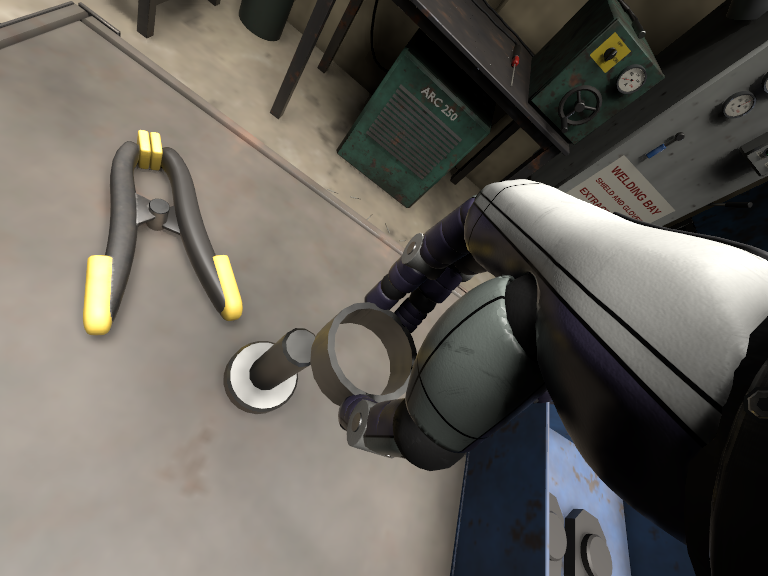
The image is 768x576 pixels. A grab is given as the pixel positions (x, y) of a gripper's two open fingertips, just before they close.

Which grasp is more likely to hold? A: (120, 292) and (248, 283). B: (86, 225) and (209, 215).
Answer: B

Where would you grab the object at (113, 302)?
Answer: [[87, 230], [216, 233]]

